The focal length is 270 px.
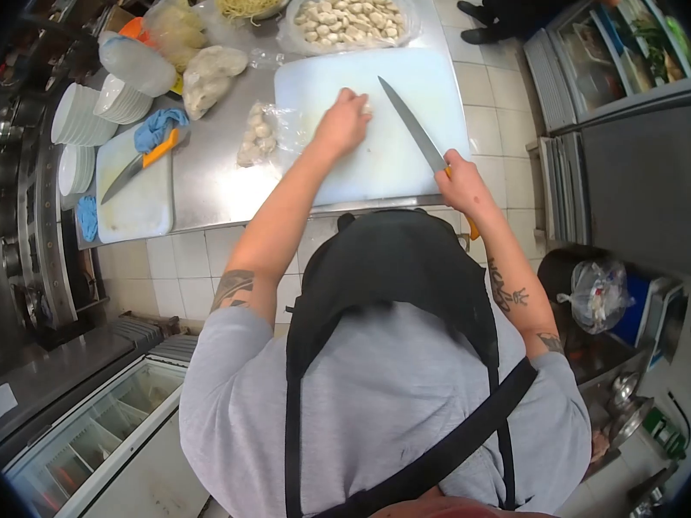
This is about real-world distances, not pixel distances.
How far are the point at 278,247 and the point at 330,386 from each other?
228 millimetres

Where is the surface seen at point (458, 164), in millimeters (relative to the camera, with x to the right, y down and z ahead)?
(186, -156, 391)

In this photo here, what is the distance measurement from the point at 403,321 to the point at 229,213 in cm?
49.4

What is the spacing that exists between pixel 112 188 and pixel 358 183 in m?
0.72

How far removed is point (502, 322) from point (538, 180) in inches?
50.89

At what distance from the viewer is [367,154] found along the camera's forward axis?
491 millimetres

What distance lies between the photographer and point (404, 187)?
19.60 inches

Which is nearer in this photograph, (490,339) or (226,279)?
(490,339)

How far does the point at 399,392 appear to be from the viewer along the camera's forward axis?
0.569 feet

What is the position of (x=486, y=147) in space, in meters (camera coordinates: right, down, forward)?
(0.764, -0.605, 1.200)

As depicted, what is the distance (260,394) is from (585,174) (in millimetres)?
1277

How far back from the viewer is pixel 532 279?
0.34 metres

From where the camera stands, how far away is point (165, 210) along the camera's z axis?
0.55m

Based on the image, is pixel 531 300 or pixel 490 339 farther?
pixel 531 300

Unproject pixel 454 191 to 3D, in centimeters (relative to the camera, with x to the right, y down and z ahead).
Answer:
(17.3, -10.7, 38.8)

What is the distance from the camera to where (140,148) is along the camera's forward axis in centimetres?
48.9

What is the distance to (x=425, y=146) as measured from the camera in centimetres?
45.5

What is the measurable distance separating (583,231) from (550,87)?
0.71 metres

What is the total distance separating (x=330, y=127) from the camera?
0.39m

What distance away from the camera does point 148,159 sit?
0.51 metres
